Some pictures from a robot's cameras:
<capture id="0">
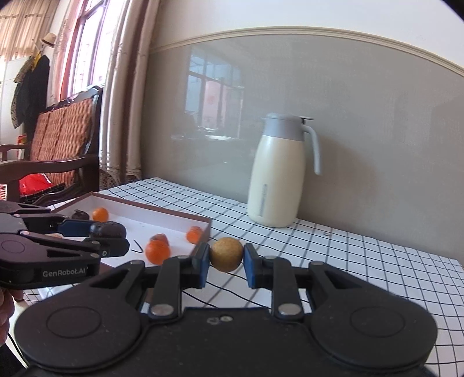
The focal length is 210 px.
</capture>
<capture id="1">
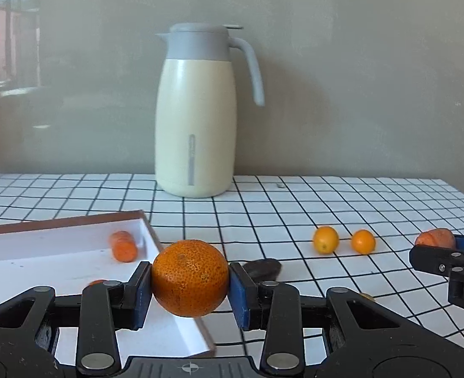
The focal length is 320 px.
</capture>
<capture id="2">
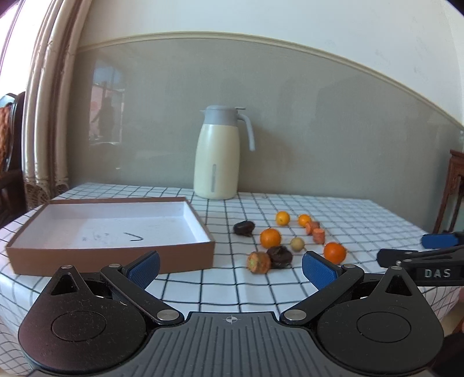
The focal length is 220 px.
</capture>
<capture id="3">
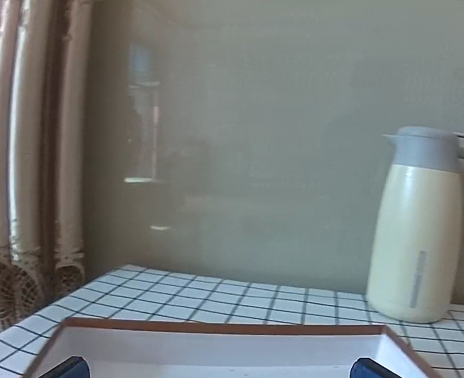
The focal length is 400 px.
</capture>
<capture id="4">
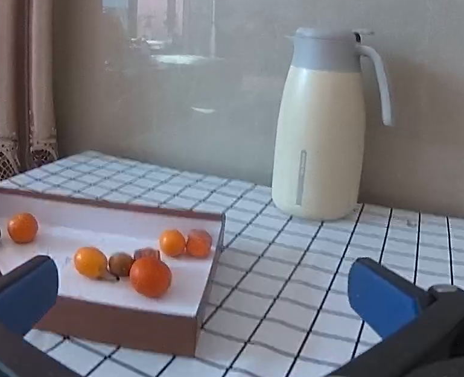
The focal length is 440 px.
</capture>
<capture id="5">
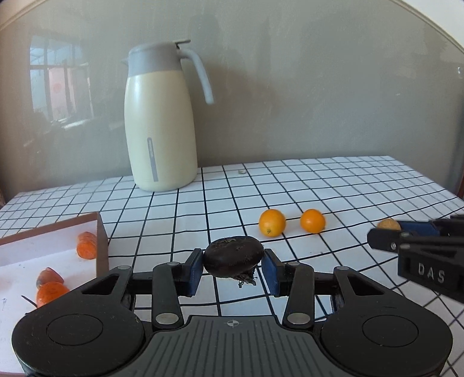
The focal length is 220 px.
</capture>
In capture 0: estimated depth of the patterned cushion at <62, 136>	995 mm
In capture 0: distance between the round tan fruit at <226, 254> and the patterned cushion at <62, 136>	1385 mm
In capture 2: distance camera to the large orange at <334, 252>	328 mm
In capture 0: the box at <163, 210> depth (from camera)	450 mm
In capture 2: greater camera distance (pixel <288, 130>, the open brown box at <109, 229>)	Pixel <288, 130>
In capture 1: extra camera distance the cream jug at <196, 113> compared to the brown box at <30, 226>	154 mm
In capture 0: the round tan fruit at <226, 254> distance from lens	130 mm
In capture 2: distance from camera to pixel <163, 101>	660 mm
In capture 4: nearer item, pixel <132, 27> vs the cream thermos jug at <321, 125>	The cream thermos jug at <321, 125>
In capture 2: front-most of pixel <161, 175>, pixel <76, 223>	Pixel <76, 223>
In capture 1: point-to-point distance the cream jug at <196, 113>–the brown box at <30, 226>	276 mm
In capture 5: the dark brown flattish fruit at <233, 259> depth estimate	129 mm
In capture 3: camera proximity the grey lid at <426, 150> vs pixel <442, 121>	The grey lid at <426, 150>
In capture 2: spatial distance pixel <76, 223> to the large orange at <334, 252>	503 mm
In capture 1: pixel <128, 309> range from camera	95 mm
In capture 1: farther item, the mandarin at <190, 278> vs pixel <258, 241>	Pixel <258, 241>
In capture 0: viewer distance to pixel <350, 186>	520 mm
